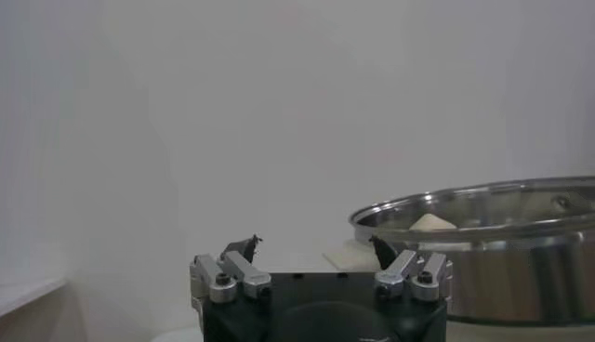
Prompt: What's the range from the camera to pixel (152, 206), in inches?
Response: 25 inches.

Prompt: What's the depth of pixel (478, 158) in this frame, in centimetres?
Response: 73 centimetres.

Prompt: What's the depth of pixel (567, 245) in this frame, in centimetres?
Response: 20 centimetres.

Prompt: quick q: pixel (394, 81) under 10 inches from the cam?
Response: No.

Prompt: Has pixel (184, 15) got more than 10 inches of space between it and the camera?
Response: Yes.

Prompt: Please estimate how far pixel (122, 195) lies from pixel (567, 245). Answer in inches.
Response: 27 inches.

